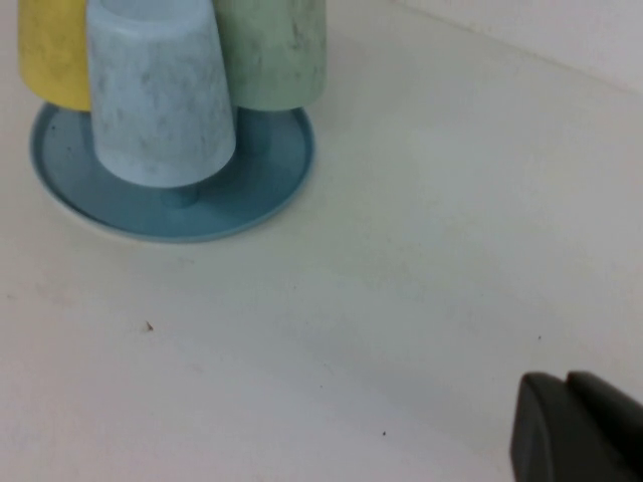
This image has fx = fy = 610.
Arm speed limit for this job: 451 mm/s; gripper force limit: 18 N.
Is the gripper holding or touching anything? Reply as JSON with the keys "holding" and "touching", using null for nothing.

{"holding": null, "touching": null}

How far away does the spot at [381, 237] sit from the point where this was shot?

40.1 cm.

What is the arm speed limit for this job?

451 mm/s

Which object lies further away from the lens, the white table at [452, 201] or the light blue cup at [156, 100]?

The white table.

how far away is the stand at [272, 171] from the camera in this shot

42.4 cm.

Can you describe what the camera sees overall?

Several upside-down cups hang on a blue holder with a flat base, near the top left of a pale surface. The surface is mostly bare, with a few small dark specks and marks. Part of a dark gripper shows at the bottom right.

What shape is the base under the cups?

The base is round and flat, like a disc.

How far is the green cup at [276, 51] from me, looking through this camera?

36.2 cm.

